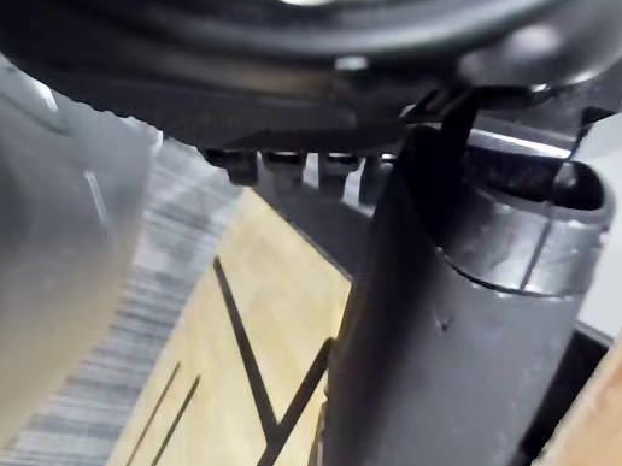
How far into the scene is the spot at pixel <481, 43>, counting from the camera? [metres] Just the number. 0.041
Kindly provide the distance between the spot at pixel <614, 65> and the spot at pixel <177, 58>. [metres] Just the number. 0.051
For this image, determine the depth of the spot at pixel <332, 395>. [metres] Just the number. 0.061
The spot at pixel <614, 65> or the spot at pixel <550, 459>: which one is farther away from the camera? spot at pixel <550, 459>
From the camera's point of view, is the spot at pixel <177, 58> or the spot at pixel <606, 403> farther away? spot at pixel <606, 403>
Is the gap between the camera and the spot at pixel <415, 436> smaller than 0.023 m? no
How distant is the spot at pixel <415, 436> from the spot at pixel <606, 403>? [metres] Just the number. 0.079
